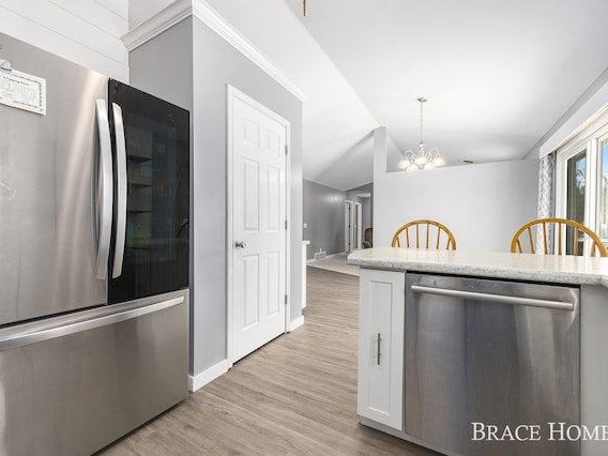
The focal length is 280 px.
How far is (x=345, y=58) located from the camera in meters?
3.21

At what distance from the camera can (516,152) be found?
233 inches

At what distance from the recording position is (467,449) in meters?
1.23

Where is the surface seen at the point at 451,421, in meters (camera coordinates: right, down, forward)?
(0.64, 0.85, 1.25)

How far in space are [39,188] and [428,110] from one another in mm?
4677

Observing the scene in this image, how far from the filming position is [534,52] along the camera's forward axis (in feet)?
8.39

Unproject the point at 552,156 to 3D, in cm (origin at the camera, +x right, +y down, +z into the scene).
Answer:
(341, -98, 396)

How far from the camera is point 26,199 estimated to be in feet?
3.38

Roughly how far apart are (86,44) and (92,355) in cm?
215

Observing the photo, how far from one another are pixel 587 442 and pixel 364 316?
34.6 inches

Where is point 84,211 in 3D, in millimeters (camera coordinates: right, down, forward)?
(-965, -72, 1195)

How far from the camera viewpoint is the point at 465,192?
493cm

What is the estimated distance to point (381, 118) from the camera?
16.8 feet

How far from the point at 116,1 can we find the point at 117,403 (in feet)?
9.18

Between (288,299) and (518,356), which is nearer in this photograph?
(518,356)

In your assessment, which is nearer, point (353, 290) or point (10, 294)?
point (10, 294)

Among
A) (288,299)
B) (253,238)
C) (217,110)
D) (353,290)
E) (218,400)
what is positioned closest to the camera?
(218,400)

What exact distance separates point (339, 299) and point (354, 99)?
10.3ft

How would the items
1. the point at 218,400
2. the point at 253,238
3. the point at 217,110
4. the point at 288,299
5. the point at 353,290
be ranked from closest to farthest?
the point at 218,400
the point at 217,110
the point at 253,238
the point at 288,299
the point at 353,290

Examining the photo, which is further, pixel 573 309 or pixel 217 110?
pixel 217 110

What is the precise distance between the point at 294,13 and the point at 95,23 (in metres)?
1.60

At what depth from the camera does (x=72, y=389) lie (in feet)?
3.84

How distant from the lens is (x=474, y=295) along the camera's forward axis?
3.85 ft
